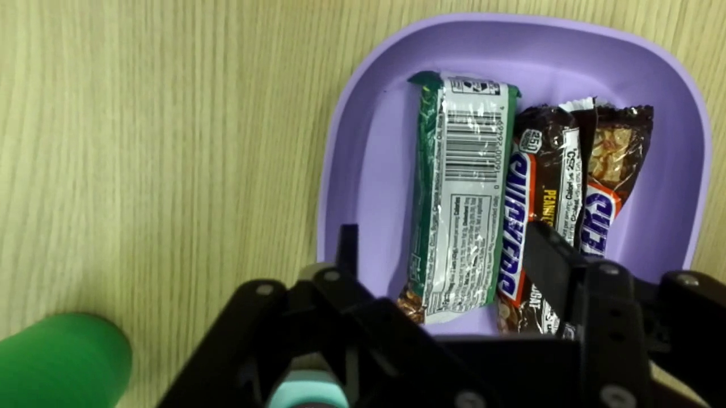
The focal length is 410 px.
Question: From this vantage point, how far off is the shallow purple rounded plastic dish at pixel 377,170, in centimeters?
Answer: 21.2 centimeters

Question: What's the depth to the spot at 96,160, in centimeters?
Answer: 20.1 centimeters

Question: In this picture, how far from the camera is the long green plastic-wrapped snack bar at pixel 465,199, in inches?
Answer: 7.7 inches

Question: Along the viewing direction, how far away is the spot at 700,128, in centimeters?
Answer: 19.4 centimeters

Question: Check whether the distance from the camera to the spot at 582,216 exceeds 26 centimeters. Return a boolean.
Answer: false

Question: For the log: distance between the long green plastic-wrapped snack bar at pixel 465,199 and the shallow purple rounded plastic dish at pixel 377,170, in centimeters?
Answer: 4.7 centimeters

